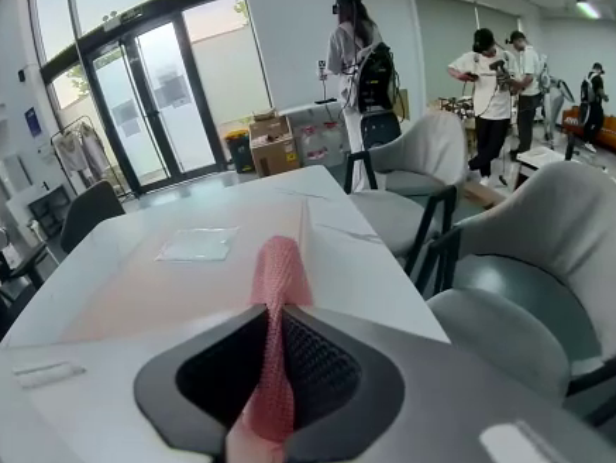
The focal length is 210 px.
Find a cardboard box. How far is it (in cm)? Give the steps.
Position in the image: (274, 148)
Opposite edges: (251, 151), (293, 140)
Apparent span = sqrt((293 - 251)^2 + (151 - 140)^2) = 43 px
Physical span: about 44.4 cm
Depth = focal length * physical span / apparent span = 210 * 44.4 / 43 = 216.8 cm
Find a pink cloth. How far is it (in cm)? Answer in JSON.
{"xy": [284, 264], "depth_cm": 9.5}
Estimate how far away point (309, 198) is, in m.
0.385
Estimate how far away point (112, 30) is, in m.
1.997
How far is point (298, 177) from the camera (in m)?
0.482
